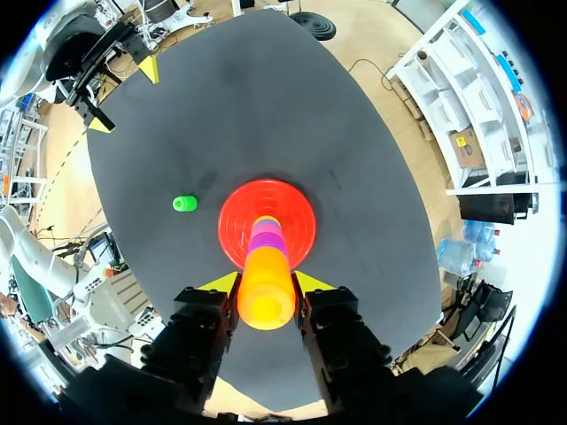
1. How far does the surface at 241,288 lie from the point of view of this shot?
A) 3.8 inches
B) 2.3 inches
A) 3.8 inches
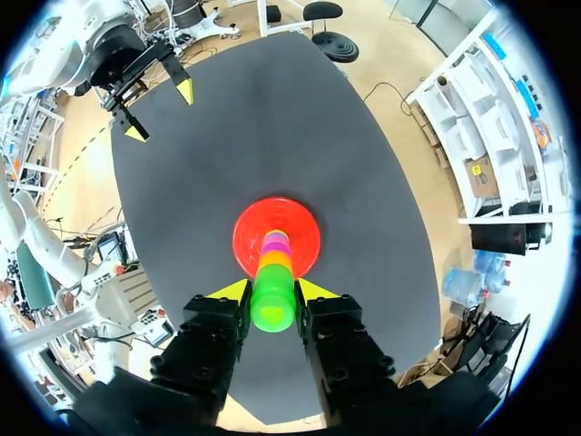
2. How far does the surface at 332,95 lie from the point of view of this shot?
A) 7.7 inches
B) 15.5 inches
B) 15.5 inches
